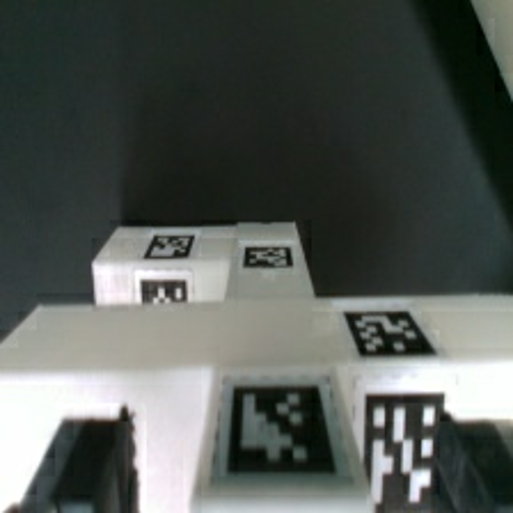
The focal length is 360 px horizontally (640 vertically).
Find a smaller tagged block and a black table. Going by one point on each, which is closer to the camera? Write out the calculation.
Smaller tagged block: at (202, 264), depth ≈ 13.2 cm
Black table: at (253, 115), depth ≈ 17.6 cm
Depths: 13.2 < 17.6
Answer: smaller tagged block
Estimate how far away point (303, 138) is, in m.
0.177
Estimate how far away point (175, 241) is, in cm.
14.6
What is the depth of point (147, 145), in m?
0.178
